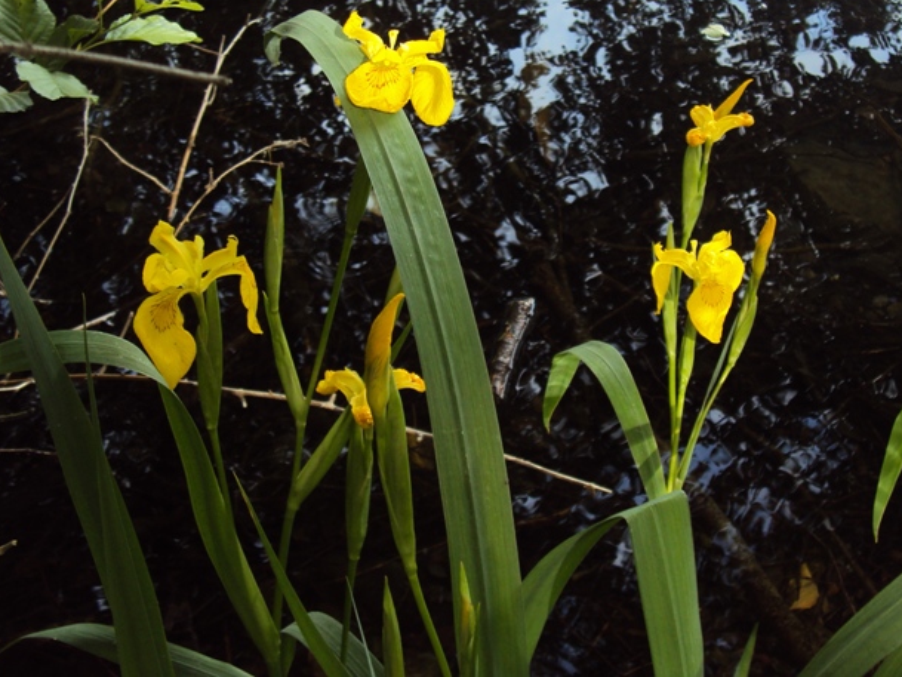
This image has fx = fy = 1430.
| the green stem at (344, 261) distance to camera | 0.77 m. |
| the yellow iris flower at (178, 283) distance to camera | 0.75 m. |
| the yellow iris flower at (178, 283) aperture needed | 0.07 m. |
